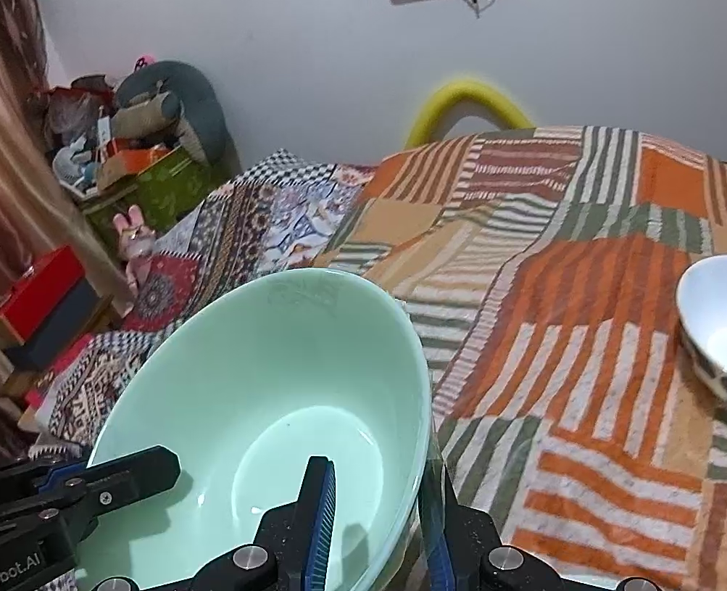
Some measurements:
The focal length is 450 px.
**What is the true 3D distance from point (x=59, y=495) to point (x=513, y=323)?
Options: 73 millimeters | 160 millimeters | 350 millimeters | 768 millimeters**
350 millimeters

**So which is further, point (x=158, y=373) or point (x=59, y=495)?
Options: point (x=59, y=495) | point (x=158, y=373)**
point (x=158, y=373)

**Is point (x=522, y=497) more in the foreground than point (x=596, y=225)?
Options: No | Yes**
Yes

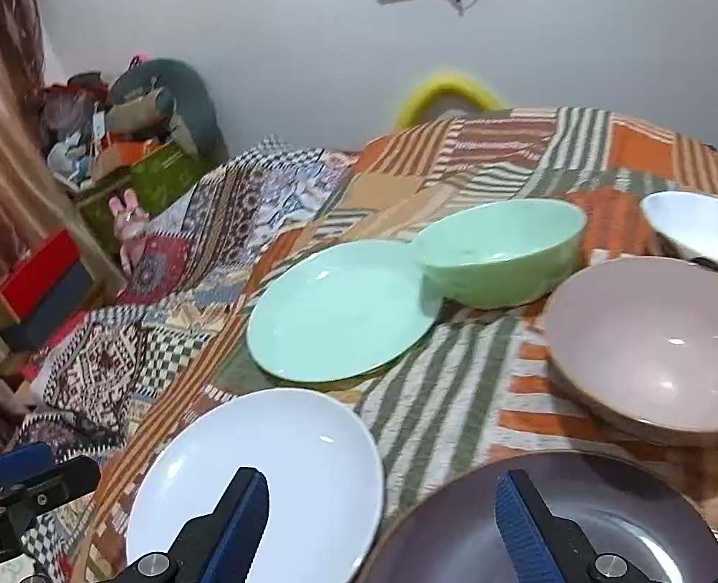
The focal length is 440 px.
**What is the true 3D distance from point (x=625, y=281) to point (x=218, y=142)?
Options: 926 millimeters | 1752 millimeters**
1752 millimeters

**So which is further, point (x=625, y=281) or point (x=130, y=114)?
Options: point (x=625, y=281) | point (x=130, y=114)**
point (x=130, y=114)

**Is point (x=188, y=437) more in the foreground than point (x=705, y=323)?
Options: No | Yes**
No

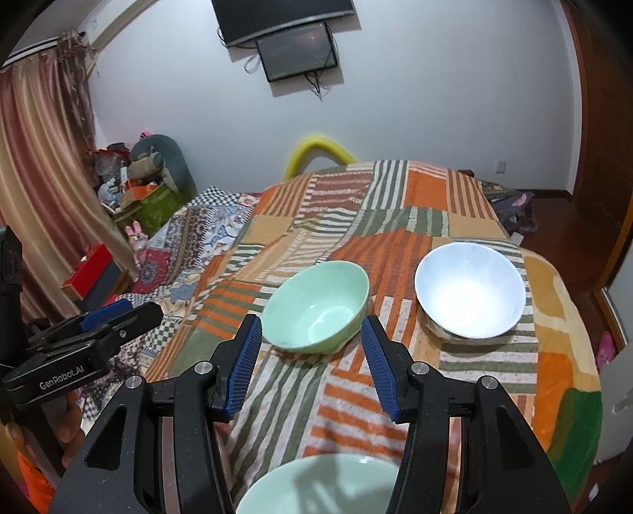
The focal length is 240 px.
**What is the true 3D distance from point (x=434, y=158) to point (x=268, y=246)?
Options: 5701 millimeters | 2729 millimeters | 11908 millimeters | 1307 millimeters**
1307 millimeters

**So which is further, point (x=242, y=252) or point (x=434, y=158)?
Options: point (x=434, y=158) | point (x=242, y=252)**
point (x=434, y=158)

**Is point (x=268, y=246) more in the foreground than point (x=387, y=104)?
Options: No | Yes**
Yes

